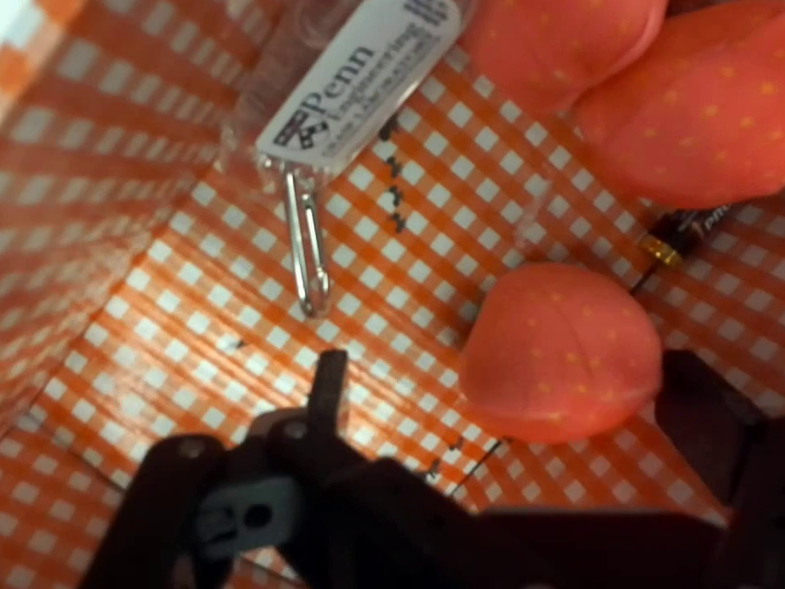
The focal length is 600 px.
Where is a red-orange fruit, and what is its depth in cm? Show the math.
Pixel: (560, 355)
Edges: (462, 350), (661, 356)
Span in pixels = √((661 − 462)² + (356 − 350)²) = 199 px
True span ≈ 4.9 cm
Depth = focal length × true span ÷ span in pixels = 600 × 4.9 ÷ 199 = 14.8 cm
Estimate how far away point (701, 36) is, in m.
0.14
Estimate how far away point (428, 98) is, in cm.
17.0
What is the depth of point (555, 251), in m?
0.19
